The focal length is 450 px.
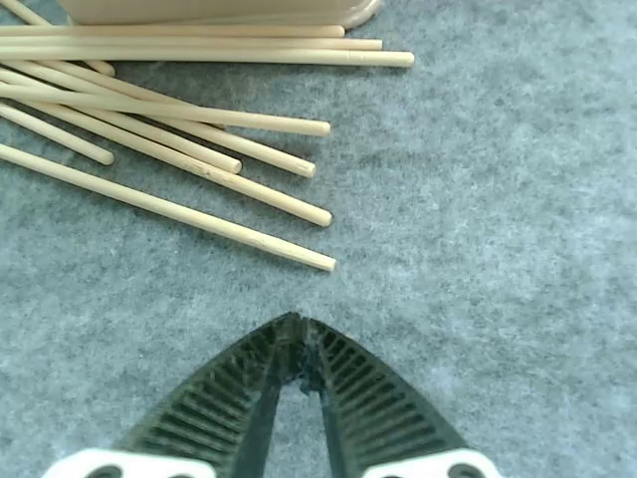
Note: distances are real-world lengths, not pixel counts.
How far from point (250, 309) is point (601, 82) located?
15.3cm

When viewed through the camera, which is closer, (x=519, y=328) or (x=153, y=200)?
(x=519, y=328)

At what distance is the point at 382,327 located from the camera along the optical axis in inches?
5.83

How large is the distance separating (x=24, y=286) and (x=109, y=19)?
115 mm

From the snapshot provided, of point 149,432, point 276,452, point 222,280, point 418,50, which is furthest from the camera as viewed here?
point 418,50

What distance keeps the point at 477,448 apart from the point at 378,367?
0.052m

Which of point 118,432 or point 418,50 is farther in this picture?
point 418,50

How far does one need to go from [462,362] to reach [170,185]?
0.410ft

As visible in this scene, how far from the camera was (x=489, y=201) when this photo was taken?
0.158 m

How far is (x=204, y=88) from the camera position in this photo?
0.621 feet

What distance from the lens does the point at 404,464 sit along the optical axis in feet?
0.250

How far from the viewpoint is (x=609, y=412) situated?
5.19 inches

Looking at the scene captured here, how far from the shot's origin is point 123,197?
17.3 centimetres

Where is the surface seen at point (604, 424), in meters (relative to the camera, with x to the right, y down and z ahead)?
(0.080, 0.054, 0.131)

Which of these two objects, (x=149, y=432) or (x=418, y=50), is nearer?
(x=149, y=432)

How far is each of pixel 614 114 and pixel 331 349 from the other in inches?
5.31

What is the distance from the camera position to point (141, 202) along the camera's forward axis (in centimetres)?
17.2

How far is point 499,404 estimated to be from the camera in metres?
0.136

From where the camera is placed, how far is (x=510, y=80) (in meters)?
0.172

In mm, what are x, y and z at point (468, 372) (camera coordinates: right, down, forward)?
(43, 42, 140)

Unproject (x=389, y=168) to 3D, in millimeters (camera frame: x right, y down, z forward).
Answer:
(22, -26, 167)

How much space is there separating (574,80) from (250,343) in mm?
151

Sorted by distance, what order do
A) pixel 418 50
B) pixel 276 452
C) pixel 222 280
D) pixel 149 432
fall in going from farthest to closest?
pixel 418 50 > pixel 222 280 > pixel 276 452 > pixel 149 432
